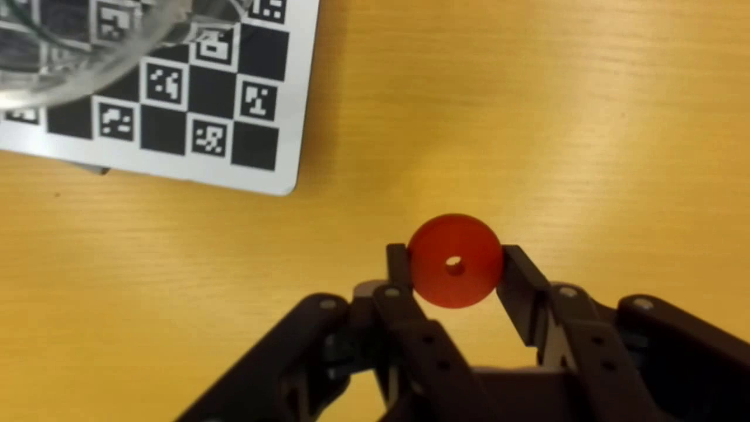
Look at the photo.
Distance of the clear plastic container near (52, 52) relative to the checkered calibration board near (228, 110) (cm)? 7.3 cm
